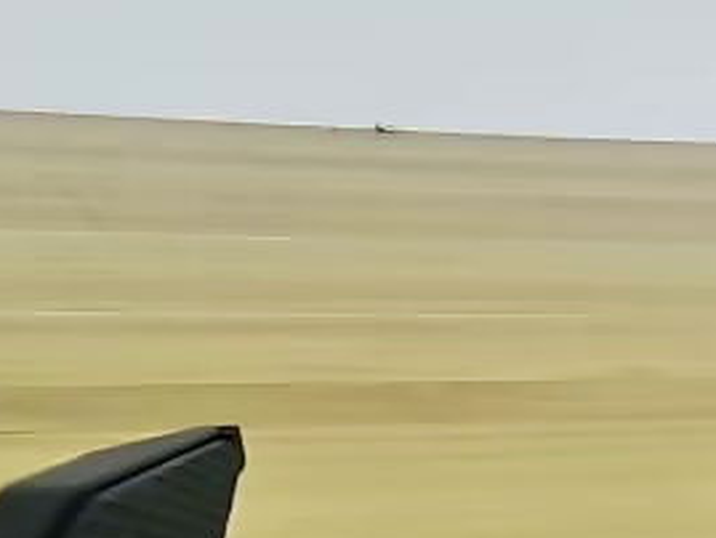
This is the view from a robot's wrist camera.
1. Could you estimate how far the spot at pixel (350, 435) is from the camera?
266 mm
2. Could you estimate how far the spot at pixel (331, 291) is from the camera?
381 mm
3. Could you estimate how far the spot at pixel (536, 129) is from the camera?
729 mm
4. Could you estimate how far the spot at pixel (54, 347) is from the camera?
322 mm
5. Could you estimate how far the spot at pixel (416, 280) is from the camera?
399 mm
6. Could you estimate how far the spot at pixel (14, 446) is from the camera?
260 mm
